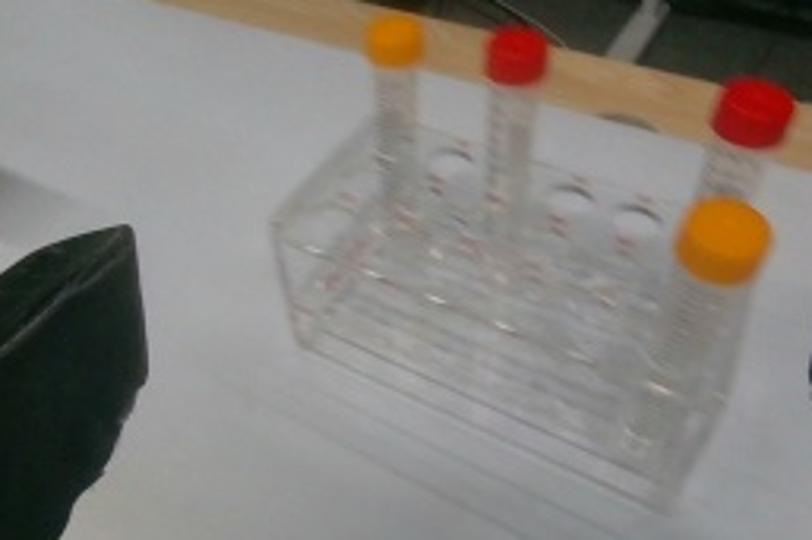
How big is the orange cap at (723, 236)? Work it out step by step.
Real size ≈ 2.0 cm
Endpoints: (723, 200), (723, 282)
Apparent size = 282 - 200 = 82 px
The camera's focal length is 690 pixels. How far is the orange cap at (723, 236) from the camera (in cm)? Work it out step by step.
Distance from the camera = focal length * real size / apparent size = 690 * 2.0 / 82 = 16.8 cm
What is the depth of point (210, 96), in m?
0.429
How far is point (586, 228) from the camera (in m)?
0.238
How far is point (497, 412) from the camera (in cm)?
26.5
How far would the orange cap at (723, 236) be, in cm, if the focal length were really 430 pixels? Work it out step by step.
Distance from the camera = focal length * real size / apparent size = 430 * 2.0 / 82 = 10.5 cm
